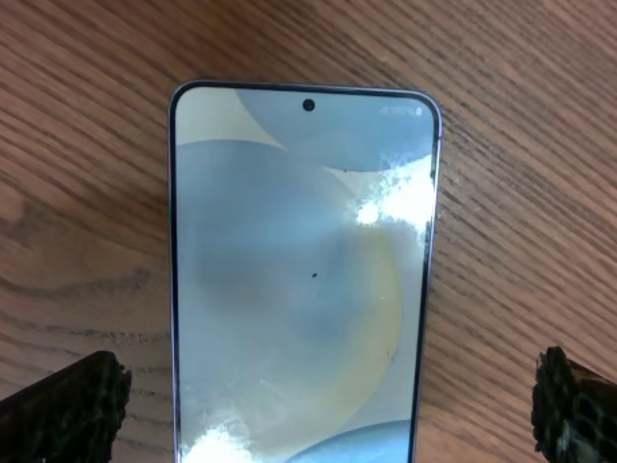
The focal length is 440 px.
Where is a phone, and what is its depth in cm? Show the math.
Position in the image: (303, 162)
Edges: (171, 272), (428, 272)
Size in pixels = 428 - 171 = 257 px
Actual size ≈ 7.5 cm
Distance = focal length · actual size / size in pixels = 440 · 7.5 / 257 = 12.8 cm
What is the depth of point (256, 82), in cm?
12.7
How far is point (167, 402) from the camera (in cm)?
14.1
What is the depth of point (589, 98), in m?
0.14
